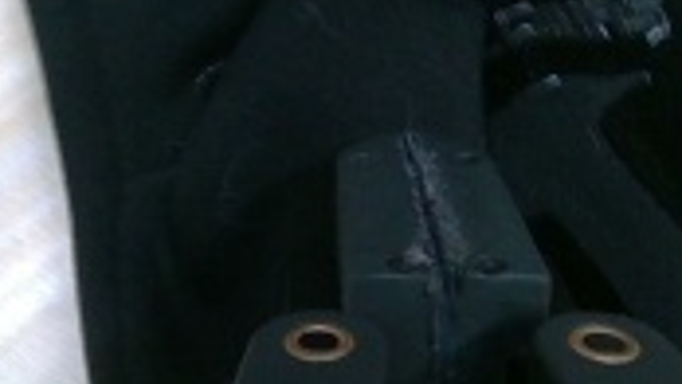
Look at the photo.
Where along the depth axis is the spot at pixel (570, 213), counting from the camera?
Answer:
99 mm.
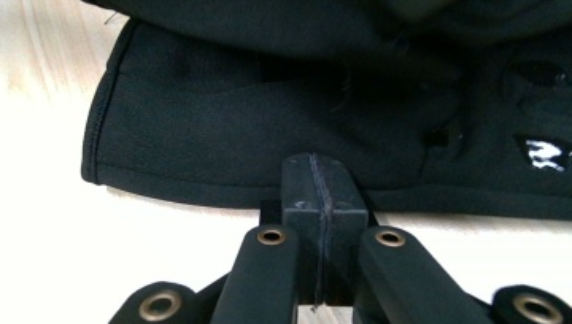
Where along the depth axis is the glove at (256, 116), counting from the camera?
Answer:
114 mm.
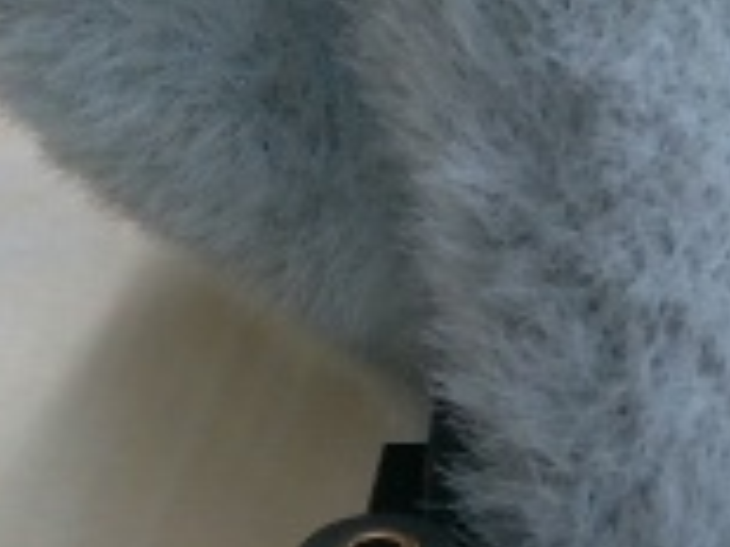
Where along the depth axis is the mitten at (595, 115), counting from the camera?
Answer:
68 mm.
